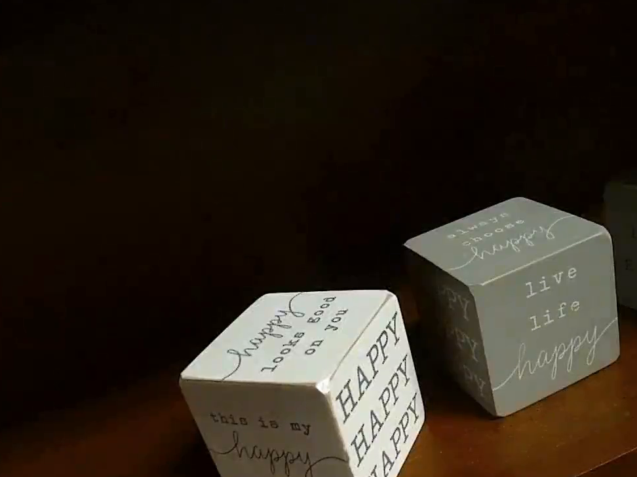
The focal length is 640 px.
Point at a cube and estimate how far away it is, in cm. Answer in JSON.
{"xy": [304, 397], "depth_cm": 24.9}
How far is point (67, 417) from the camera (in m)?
0.442
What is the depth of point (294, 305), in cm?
31.0
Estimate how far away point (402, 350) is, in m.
0.302
